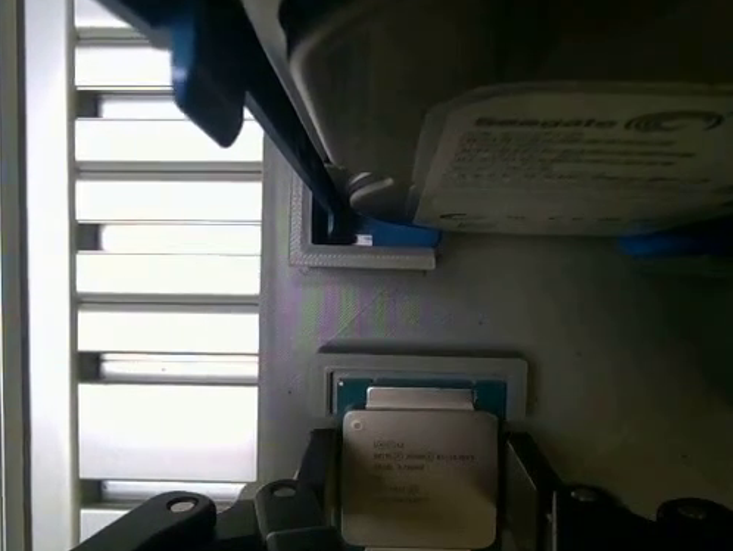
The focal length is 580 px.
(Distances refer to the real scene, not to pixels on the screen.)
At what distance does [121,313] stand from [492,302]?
11.2 cm

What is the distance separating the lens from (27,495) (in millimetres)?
181

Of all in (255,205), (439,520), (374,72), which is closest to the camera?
(374,72)

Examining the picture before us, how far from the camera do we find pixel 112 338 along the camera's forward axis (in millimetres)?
179

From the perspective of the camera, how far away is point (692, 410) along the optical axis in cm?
16.3

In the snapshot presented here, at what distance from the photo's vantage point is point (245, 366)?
0.177m

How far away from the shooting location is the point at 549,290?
165mm

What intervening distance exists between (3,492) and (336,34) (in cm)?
19.9

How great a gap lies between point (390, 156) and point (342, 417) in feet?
0.333

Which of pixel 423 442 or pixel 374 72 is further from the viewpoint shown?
pixel 423 442

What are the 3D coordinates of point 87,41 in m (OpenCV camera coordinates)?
(-0.085, -0.071, 0.177)

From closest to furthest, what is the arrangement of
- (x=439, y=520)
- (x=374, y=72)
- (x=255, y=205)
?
1. (x=374, y=72)
2. (x=439, y=520)
3. (x=255, y=205)

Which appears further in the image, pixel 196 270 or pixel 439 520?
pixel 196 270

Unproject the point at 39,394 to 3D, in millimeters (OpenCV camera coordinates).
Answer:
(-102, 37, 180)

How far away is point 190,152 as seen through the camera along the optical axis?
17.6cm

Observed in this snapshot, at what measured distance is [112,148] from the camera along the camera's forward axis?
0.177 meters

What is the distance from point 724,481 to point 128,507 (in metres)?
0.178

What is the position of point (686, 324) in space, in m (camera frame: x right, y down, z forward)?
(0.091, 0.014, 0.163)

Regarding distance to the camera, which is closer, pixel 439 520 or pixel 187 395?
pixel 439 520

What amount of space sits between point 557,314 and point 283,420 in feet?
0.277

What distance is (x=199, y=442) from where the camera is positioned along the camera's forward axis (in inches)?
6.99

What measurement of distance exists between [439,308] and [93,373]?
110 mm

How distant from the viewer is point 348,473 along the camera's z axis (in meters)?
0.151
